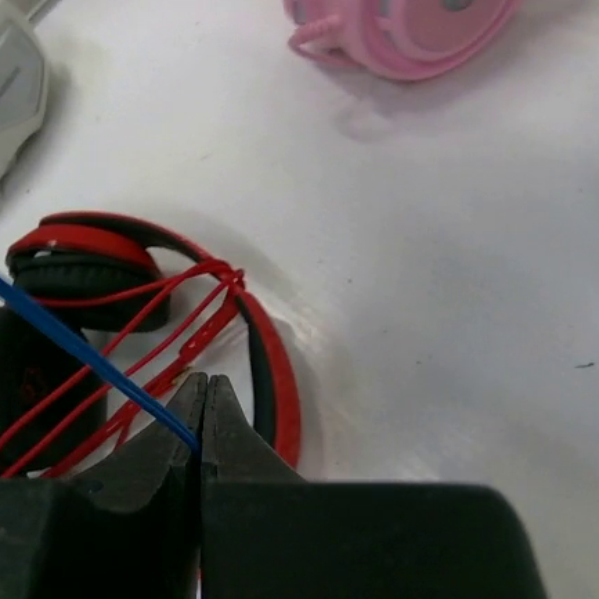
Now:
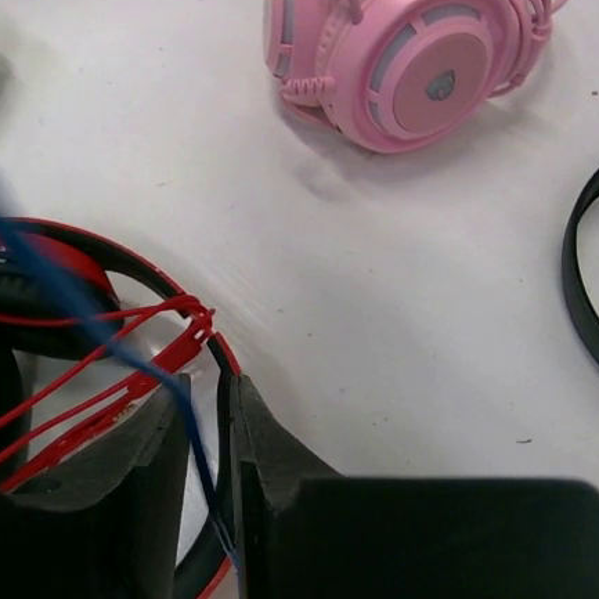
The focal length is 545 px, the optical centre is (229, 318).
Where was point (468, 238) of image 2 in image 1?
[518, 154]
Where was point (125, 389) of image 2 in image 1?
[176, 353]
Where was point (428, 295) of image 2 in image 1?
[473, 222]
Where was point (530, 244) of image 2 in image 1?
[593, 146]
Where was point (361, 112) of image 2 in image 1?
[378, 43]
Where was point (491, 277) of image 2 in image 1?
[546, 192]
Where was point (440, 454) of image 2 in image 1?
[490, 387]
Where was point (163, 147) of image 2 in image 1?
[204, 120]
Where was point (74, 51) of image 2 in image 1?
[121, 46]
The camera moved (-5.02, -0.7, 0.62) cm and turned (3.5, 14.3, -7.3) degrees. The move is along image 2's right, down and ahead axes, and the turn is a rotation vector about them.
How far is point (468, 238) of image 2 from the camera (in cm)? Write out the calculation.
In image 1: (518, 154)
Lens distortion: small
Corrected for the turn = (518, 154) rotated by (-3.5, -14.3, 7.3) degrees = (373, 229)
Shift in x = 373 − 468 = -95 px
Pixels from centre = 373 − 229 = 144 px
Depth = (focal length × move right − pixels from centre × move ahead) ÷ shift = (545 × (-5.02) − 144 × 0.62) ÷ (-95) = (-2735.9 − 89.28) ÷ (-95) = -2825.18 ÷ (-95) = 29.7 cm
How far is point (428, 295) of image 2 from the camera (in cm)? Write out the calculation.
In image 1: (473, 222)
Lens distortion: small
Corrected for the turn = (473, 222) rotated by (-3.5, -14.3, 7.3) degrees = (330, 283)
Shift in x = 330 − 428 = -98 px
Pixels from centre = 330 − 229 = 101 px
Depth = (focal length × move right − pixels from centre × move ahead) ÷ shift = (545 × (-5.02) − 101 × 0.62) ÷ (-98) = (-2735.9 − 62.62) ÷ (-98) = -2798.52 ÷ (-98) = 28.6 cm
